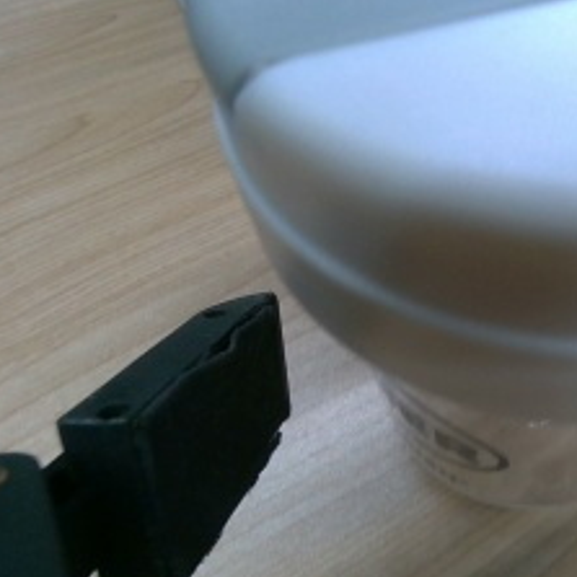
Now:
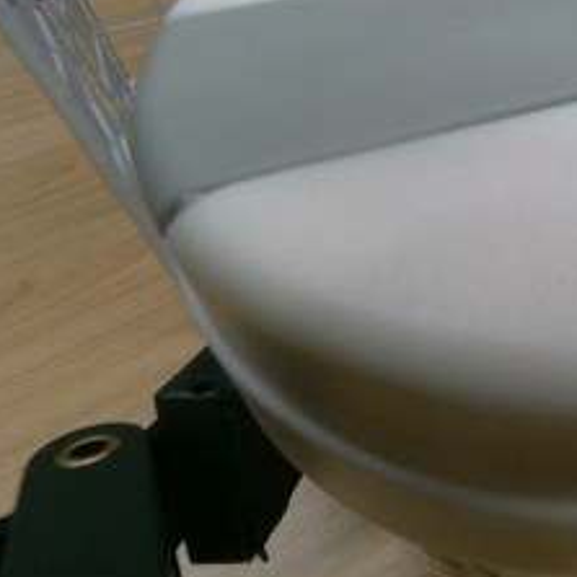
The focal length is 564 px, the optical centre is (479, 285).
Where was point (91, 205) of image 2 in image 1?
[138, 52]
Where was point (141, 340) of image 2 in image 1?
[197, 171]
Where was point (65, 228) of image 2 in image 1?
[115, 72]
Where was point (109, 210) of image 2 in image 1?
[156, 58]
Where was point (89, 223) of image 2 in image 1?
[137, 68]
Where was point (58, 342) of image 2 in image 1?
[118, 171]
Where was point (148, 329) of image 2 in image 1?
[204, 162]
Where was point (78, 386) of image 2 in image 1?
[142, 209]
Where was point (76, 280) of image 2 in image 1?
[130, 118]
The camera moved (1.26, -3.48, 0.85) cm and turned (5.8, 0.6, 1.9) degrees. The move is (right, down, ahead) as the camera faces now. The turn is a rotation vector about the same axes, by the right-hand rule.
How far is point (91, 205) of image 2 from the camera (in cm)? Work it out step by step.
In image 1: (138, 52)
Lens distortion: small
Without the rotation = (138, 52) rotated by (-5.8, -0.6, -1.9) degrees = (135, 126)
Disparity in y = 126 - 205 = -79 px
Pixels from centre = 126 - 285 = -159 px
Depth = (focal length * move down - pixels from centre * move ahead) / disparity = (564 * (-3.48) - (-159) * 0.85) / (-79) = (-1962.72 - (-135.15)) / (-79) = -1827.57 / (-79) = 23.1 cm
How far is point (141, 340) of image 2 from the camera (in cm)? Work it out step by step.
In image 1: (197, 171)
Lens distortion: small
Without the rotation = (197, 171) rotated by (-5.8, -0.6, -1.9) degrees = (191, 238)
Disparity in y = 238 - 340 = -102 px
Pixels from centre = 238 - 285 = -47 px
Depth = (focal length * move down - pixels from centre * move ahead) / disparity = (564 * (-3.48) - (-47) * 0.85) / (-102) = (-1962.72 - (-39.95)) / (-102) = -1922.77 / (-102) = 18.9 cm
